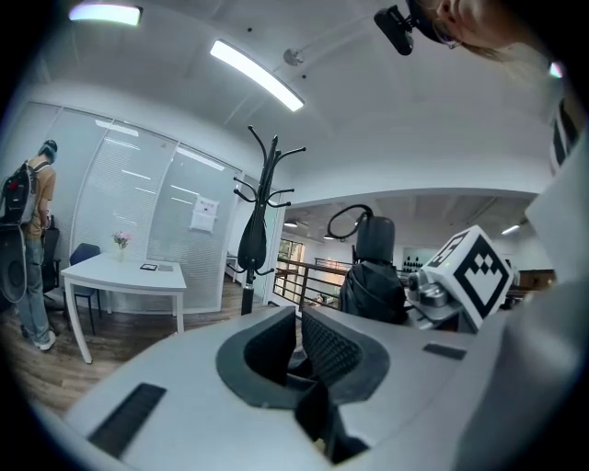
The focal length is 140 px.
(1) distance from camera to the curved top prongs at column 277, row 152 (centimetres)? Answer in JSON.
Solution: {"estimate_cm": 46.1}
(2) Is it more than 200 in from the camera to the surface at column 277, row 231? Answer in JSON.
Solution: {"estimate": false}
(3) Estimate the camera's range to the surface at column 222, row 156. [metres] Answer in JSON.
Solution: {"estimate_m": 1.891}
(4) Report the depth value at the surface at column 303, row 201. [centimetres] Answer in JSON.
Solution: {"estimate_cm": 263.1}
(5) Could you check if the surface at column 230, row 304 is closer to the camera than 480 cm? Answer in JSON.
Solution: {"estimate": true}
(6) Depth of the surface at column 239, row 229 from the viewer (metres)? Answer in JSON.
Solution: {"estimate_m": 3.570}
